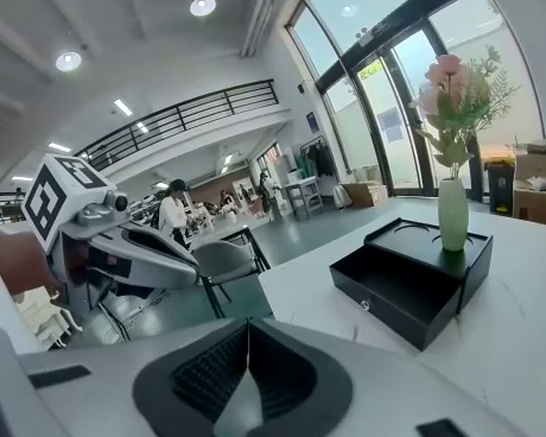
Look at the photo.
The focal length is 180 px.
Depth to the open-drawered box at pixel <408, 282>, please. Roughly 0.30 m from the viewpoint.
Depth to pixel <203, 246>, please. Roughly 1.17 m from the viewpoint.
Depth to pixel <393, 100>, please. Roughly 2.44 m from the viewpoint.
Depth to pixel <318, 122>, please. Roughly 3.73 m from the viewpoint.
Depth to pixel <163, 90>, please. Roughly 3.51 m from the viewpoint.
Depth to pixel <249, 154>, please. Roughly 5.16 m from the viewpoint.
